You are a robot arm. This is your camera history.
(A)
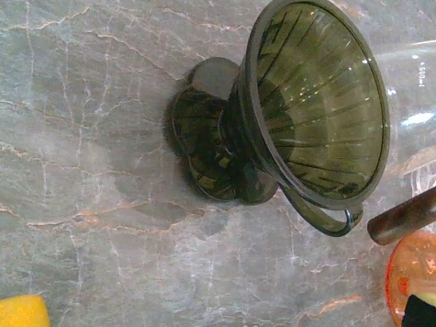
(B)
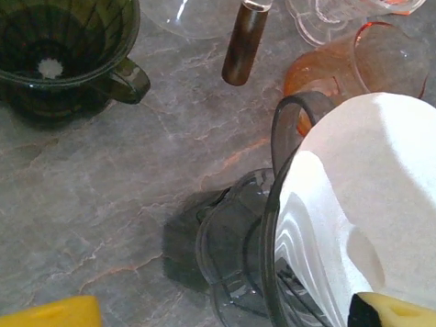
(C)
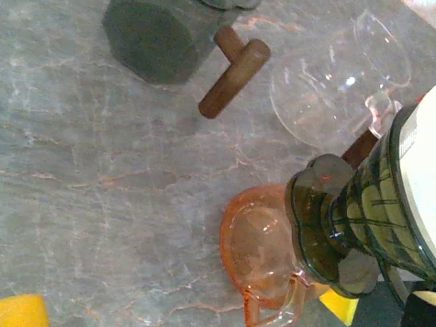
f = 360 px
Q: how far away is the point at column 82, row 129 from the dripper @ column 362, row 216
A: It's about 19.9 cm.
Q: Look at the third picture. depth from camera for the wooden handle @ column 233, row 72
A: The camera is 27.3 cm from the wooden handle @ column 233, row 72.
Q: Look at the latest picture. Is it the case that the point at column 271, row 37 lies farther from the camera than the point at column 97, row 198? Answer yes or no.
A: yes
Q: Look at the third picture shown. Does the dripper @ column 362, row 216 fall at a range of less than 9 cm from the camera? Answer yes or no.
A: no
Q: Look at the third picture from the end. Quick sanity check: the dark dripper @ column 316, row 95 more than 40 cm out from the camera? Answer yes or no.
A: no
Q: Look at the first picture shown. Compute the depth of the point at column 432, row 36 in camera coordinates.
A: Close to 46.2 cm.
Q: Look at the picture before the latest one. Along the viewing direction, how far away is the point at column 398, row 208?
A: Roughly 15.1 cm.
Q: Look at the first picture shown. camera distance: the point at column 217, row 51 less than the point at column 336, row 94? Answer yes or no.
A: no
